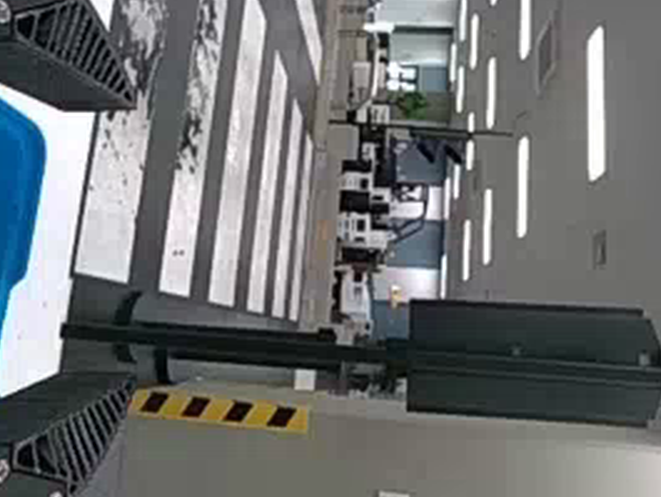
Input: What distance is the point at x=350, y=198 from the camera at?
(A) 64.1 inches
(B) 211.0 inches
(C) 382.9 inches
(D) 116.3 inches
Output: C
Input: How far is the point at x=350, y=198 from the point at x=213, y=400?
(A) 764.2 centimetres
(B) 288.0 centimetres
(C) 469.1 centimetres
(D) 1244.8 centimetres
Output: A
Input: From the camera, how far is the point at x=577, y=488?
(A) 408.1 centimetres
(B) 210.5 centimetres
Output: B
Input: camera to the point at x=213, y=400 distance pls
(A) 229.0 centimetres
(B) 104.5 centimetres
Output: A
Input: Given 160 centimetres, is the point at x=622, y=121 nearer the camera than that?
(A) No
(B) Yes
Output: A
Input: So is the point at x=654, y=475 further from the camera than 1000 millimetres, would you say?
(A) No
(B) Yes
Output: B
